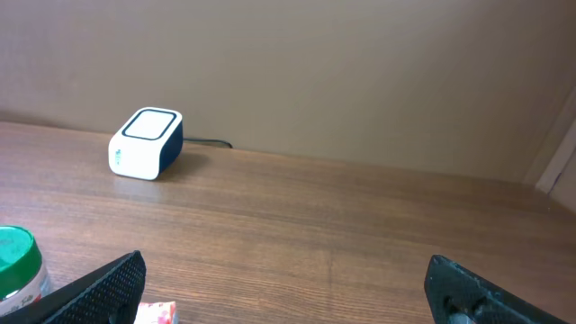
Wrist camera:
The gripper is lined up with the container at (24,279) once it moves 19 cm left and 10 cm down.
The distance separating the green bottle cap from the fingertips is 23 cm.
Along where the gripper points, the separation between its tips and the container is 9 cm.
